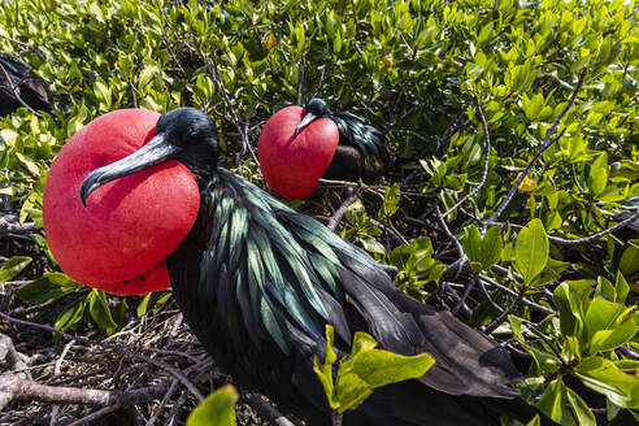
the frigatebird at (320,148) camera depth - 120.0 centimeters
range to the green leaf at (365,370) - 34.8 centimeters
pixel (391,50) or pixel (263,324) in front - pixel (263,324)
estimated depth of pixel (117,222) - 58.4 centimeters
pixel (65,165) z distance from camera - 61.1 centimeters
